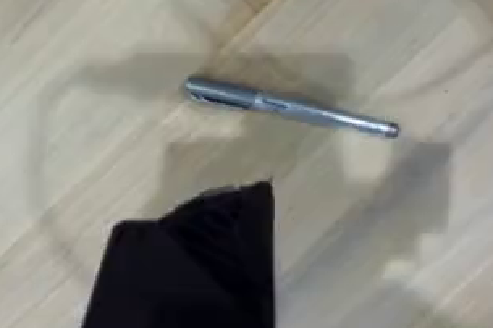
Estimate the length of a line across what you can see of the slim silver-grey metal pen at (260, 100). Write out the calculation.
True size ~ 14.2 cm
Endpoints: (185, 86), (399, 128)
Size in pixels = sqrt((399 - 185)**2 + (128 - 86)**2) = 218 px
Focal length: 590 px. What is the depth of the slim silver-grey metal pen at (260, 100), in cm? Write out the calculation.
Depth = focal length * true size / size in pixels = 590 * 14.2 / 218 = 38.4 cm
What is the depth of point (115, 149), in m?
0.381
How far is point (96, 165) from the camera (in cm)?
38.0
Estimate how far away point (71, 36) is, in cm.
37.3
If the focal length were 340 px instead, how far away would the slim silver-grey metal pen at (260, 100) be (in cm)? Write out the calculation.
Depth = focal length * true size / size in pixels = 340 * 14.2 / 218 = 22.1 cm
